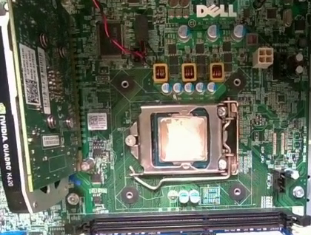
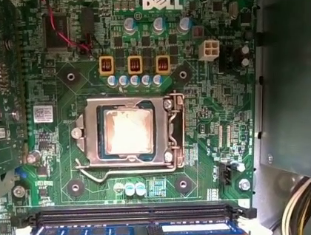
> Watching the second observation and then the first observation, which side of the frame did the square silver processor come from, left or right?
left
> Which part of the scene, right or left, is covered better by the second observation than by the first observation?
right
